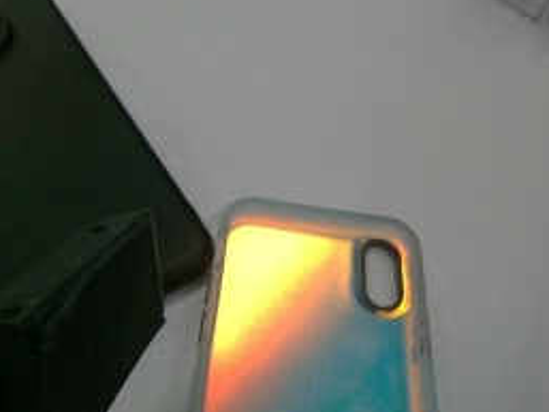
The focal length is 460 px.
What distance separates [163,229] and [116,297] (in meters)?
0.081

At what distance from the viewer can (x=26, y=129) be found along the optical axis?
0.171m

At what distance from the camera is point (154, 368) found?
0.140 meters

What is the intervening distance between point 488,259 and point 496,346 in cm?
3.8

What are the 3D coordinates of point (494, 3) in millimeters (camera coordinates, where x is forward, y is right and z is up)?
(314, 156, 144)

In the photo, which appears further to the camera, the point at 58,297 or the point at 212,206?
the point at 212,206

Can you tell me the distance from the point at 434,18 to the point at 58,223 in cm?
24.9

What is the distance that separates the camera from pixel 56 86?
186mm

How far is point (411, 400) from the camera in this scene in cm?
14.3

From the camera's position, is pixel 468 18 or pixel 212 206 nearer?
pixel 212 206

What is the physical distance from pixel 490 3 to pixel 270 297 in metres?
0.279

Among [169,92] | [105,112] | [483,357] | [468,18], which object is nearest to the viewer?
[483,357]

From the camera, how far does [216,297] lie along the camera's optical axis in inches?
6.08

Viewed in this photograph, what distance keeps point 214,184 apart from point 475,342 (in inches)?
4.50

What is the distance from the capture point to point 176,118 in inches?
7.88

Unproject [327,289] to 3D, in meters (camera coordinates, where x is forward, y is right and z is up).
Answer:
(0.163, 0.019, -0.030)

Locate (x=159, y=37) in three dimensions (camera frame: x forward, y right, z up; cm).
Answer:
(22.9, -5.4, 8.0)

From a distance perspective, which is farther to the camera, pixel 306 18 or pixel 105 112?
pixel 306 18

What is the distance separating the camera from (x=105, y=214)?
0.515 feet

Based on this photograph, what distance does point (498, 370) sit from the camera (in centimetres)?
15.5

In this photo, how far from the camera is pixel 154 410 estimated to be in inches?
5.22

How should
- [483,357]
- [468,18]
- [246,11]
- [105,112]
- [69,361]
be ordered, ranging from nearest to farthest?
[69,361]
[483,357]
[105,112]
[246,11]
[468,18]
